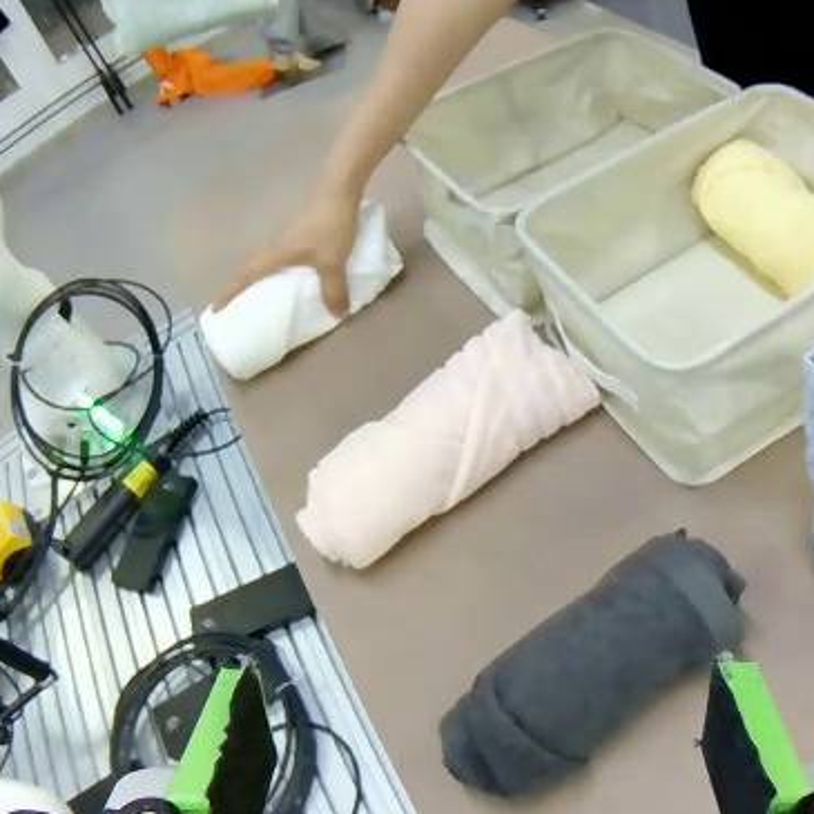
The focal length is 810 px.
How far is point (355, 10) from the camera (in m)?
3.410
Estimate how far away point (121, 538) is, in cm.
90.6
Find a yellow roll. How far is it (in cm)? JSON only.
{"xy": [795, 237], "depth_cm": 60.0}
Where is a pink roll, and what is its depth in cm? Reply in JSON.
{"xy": [507, 391], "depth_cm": 60.4}
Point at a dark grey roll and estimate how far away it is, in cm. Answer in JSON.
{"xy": [536, 714], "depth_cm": 44.9}
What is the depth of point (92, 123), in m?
3.594
